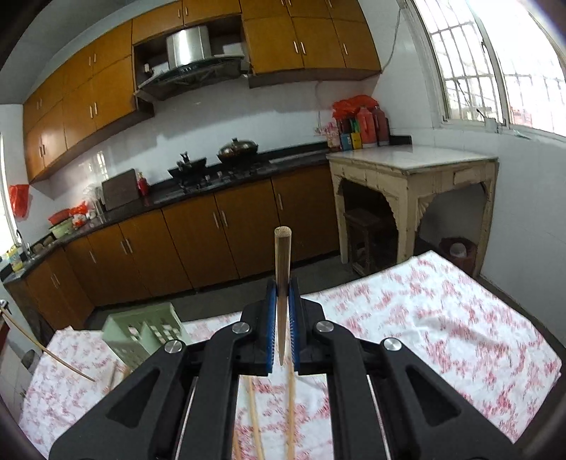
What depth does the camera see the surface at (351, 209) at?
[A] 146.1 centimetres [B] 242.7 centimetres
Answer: [A] 146.1 centimetres
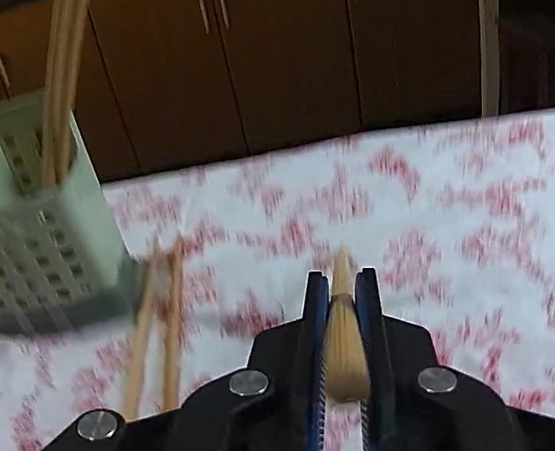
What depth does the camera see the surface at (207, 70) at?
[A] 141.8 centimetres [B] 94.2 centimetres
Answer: [A] 141.8 centimetres
